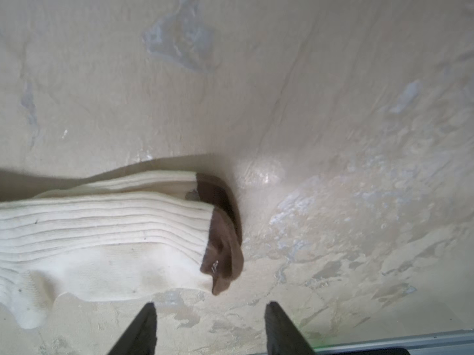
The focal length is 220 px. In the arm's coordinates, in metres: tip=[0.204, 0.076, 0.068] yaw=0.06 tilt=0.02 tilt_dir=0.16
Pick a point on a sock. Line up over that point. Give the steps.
Sock: pixel (105, 246)
Going straight down, the gripper lands at: (211, 248)
Gap right in the picture ≈ -0.068 m
Gap up in the picture ≈ -0.003 m
Picture right, in the arm's axes = (cos(yaw), sin(yaw)) = (cos(0.06), sin(0.06)) = (0.998, 0.060)
Picture up, in the arm's axes = (-sin(yaw), cos(yaw)) = (-0.060, 0.998)
Move = gap right × picture right + gap up × picture up = -0.068 × (0.998, 0.060) + (-0.003) × (-0.060, 0.998) = (-0.068, -0.007) m
New position = tip + move = (0.204, 0.076) + (-0.068, -0.007) = (0.136, 0.069) m
Distance to move = √((-0.068)² + (-0.007)²) = 0.068 m
Lined up already (within 0.02 m)? 0.068 ≥ 0.02, so no
